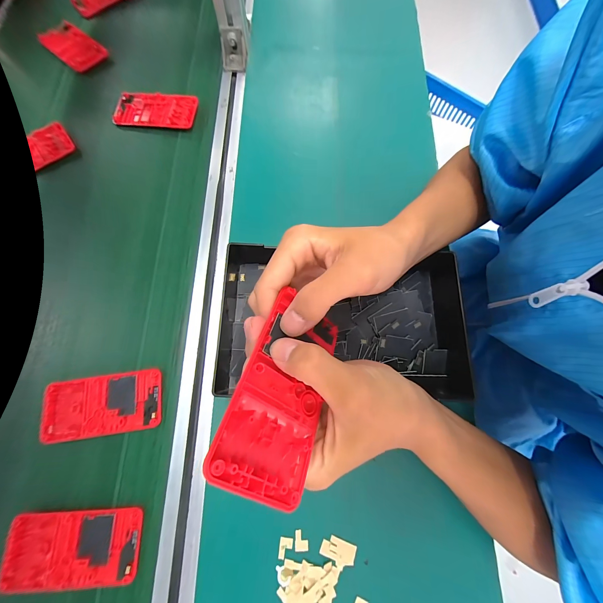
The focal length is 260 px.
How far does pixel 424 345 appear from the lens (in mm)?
292

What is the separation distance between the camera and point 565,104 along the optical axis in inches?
7.31

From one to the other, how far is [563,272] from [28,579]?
1.721 feet

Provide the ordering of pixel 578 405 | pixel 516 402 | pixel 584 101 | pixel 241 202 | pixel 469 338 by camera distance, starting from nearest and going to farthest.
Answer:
1. pixel 584 101
2. pixel 578 405
3. pixel 516 402
4. pixel 469 338
5. pixel 241 202

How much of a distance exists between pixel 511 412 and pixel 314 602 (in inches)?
11.88

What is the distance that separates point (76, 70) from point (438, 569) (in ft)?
3.865

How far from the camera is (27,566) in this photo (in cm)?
24.8

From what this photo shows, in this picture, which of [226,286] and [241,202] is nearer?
[226,286]

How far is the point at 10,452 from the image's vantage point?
0.764m

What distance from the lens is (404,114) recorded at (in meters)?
0.586

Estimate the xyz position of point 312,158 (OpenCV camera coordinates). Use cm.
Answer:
(2.8, -36.6, 66.2)

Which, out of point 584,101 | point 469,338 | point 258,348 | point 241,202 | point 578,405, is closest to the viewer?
point 258,348

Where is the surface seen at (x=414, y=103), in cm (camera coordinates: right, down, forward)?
(24.7, -43.5, 56.7)

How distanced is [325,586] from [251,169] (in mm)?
748

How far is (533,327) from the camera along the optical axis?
20.4 centimetres

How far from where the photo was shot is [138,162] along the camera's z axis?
438 millimetres

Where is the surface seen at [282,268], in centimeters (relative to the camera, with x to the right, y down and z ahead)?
(-1.3, -2.3, 17.9)

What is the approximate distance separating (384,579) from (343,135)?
101.0cm

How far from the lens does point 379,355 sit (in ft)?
0.911

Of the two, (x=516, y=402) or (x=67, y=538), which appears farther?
(x=516, y=402)

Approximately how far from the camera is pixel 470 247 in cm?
38.9

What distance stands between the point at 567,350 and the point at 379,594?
0.681 m

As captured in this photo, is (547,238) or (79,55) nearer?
(547,238)
